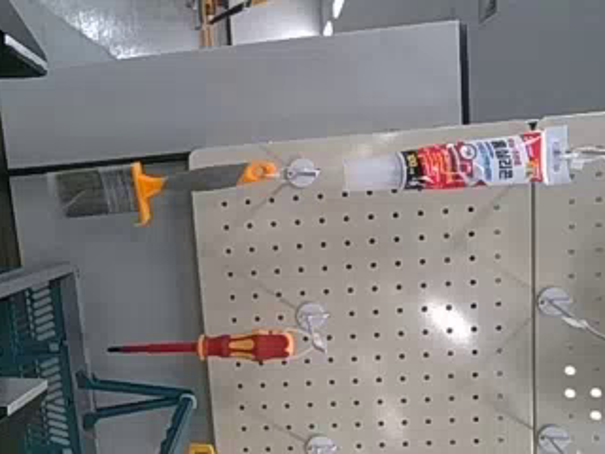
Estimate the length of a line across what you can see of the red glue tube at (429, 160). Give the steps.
Physical size ~ 21.6 cm
Edges: (344, 164), (578, 155)
Apparent size = sqrt((578 - 344)**2 + (164 - 155)**2) = 234 px
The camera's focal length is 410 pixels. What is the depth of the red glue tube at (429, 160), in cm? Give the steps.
Depth = focal length * physical size / apparent size = 410 * 21.6 / 234 = 37.8 cm
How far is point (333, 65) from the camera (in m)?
0.500
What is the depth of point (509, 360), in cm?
49.1
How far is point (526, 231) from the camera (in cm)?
47.4
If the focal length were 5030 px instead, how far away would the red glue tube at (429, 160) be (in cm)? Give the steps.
Depth = focal length * physical size / apparent size = 5030 * 21.6 / 234 = 464.3 cm
